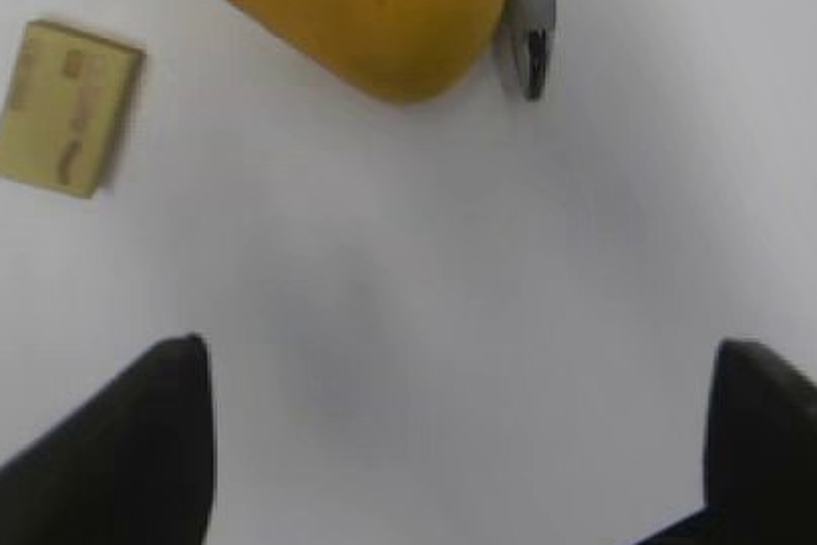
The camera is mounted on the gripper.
### If you measured the eraser located at column 77, row 77 with a tape, what would you get along its longest side, in centimeters? Number only.
3

